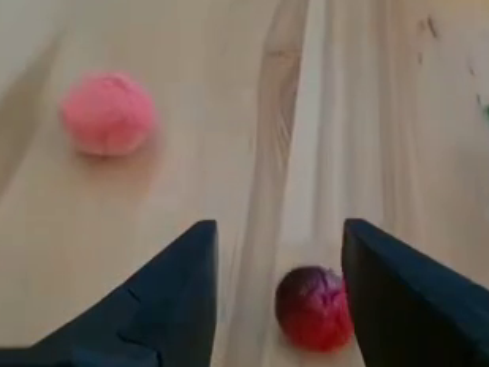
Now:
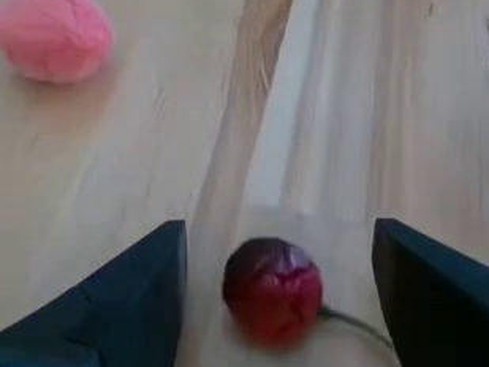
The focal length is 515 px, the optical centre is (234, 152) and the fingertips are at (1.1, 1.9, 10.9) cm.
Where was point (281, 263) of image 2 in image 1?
[321, 287]
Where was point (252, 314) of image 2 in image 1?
[301, 331]
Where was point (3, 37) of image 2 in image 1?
[71, 124]
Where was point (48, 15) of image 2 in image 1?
[106, 102]
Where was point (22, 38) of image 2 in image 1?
[87, 123]
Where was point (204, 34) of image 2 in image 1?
[229, 100]
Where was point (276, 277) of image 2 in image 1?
[319, 299]
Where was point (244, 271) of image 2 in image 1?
[291, 295]
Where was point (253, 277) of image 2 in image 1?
[300, 300]
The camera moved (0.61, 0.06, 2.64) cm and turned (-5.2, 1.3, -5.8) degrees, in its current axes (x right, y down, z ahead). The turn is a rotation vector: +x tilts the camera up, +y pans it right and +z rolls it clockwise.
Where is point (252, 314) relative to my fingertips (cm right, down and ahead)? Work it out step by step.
In image 1: (301, 331)
Lens distortion: small
Without the rotation = (301, 331) rotated by (5.2, -1.3, 5.8) degrees = (272, 285)
Disparity in y = 285 - 314 = -29 px
Pixels from centre = 285 - 152 = 133 px
Depth = (focal length * move down - pixels from centre * move ahead) / disparity = (515 * 0.06 - 133 * 2.64) / (-29) = (30.9 - 351.12) / (-29) = -320.22 / (-29) = 11.0 cm
Right of the camera = (x - centre x) * depth / focal length = (252 - 234) * 11.0 / 515 = 0.4 cm
Down from the camera = (y - centre y) * depth / focal length = (314 - 152) * 11.0 / 515 = 3.5 cm
From the fingertips = (right, down, depth) - fingertips = (0.4, 3.5, 11.0) - (1.1, 1.9, 10.9) = (-0.7, 1.6, 0.1) cm
If I closed now, would that point be between the fingertips? maybe
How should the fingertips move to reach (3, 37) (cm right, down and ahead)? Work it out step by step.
In image 1: (71, 124)
Lens distortion: small
Without the rotation = (71, 124) rotated by (5.2, -1.3, 5.8) degrees = (62, 59)
Disparity in x = 62 - 3 = 59 px
Pixels from centre = 62 - 234 = -172 px
Depth = (focal length * move right - pixels from centre * move ahead) / disparity = (515 * 0.61 - (-172) * 2.64) / 59 = (314.15 - (-454.08)) / 59 = 768.23 / 59 = 13.0 cm
Right of the camera = (x - centre x) * depth / focal length = (3 - 234) * 13.0 / 515 = -5.8 cm
Down from the camera = (y - centre y) * depth / focal length = (37 - 152) * 13.0 / 515 = -2.9 cm
From the fingertips = (right, down, depth) - fingertips = (-5.8, -2.9, 13.0) - (1.1, 1.9, 10.9) = (-6.9, -4.8, 2.1) cm
If I closed now, would that point be between the fingertips? no
